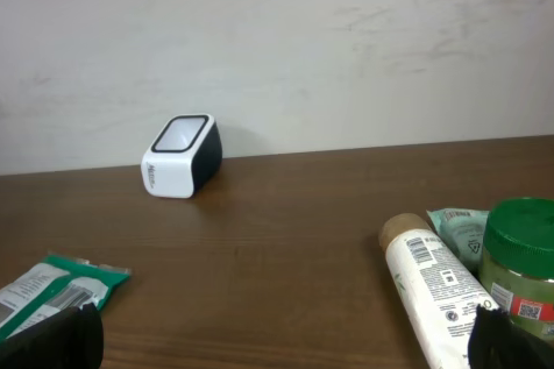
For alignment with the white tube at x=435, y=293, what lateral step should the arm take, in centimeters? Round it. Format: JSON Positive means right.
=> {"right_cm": 11}
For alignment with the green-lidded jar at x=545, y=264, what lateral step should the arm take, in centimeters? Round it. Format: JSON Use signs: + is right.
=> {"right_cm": 17}
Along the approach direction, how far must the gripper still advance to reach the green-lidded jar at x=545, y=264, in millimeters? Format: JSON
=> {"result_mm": 123}
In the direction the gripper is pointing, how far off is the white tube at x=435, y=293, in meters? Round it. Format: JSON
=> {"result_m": 0.13}
